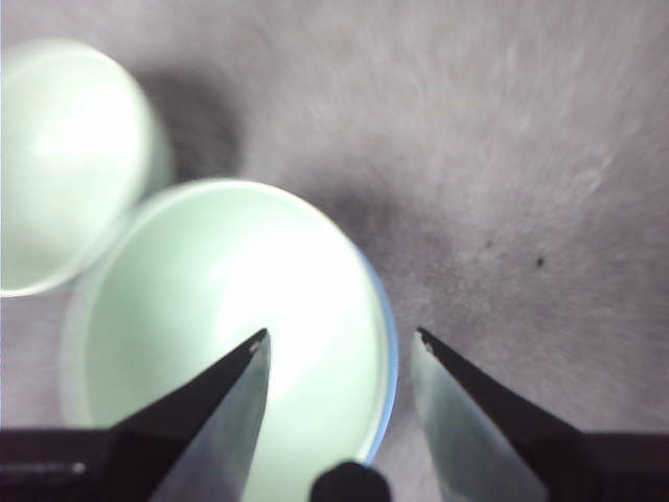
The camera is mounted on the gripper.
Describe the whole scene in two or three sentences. Two pale green, round, open containers that look like bowls or cups sit close together on a mottled grey-brown surface. The dark tips of a gripper reach in from the bottom edge, with one finger in front of the nearer container and the other beside its rim. The view is somewhat blurry, and the right side of the surface is mostly bare.
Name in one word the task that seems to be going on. Grasping
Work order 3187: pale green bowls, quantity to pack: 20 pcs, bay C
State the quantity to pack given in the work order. 20 pcs
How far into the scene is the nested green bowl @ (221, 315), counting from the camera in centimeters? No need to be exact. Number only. 24
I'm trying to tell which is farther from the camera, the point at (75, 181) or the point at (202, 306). point at (75, 181)
